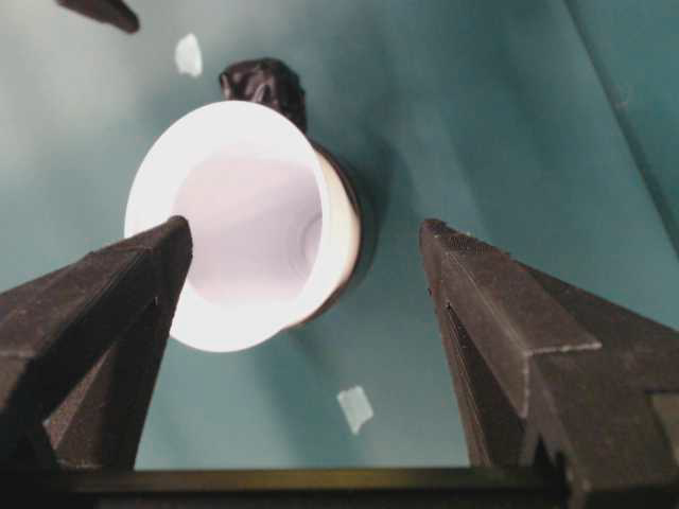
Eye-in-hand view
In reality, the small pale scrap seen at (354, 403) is 1.2 cm wide.
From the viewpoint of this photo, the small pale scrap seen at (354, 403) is 30.8 cm away.
